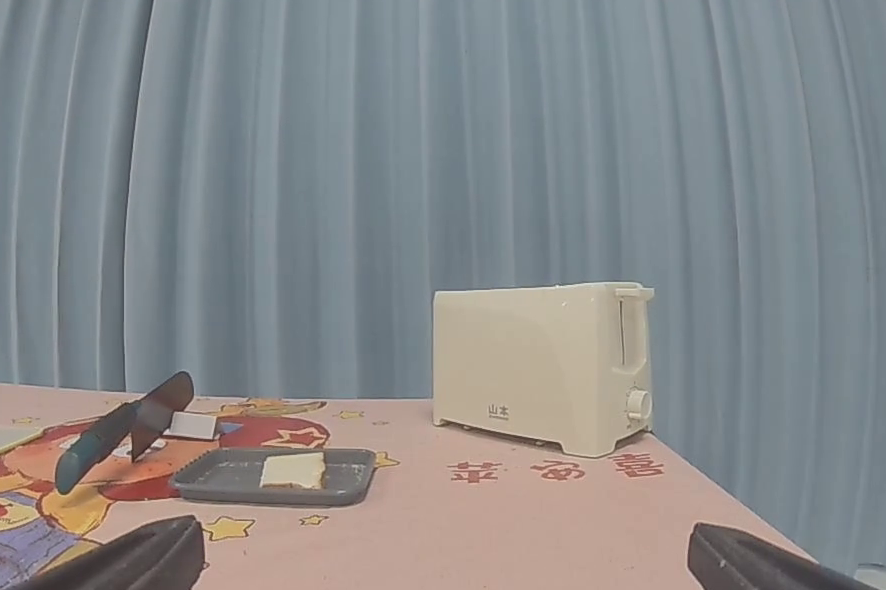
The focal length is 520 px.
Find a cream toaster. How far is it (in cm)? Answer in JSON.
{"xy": [553, 362], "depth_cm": 48.5}
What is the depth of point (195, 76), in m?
1.347
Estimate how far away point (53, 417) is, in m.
0.589
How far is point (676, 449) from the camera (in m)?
1.227
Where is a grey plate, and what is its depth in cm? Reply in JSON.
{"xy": [213, 479], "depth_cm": 40.0}
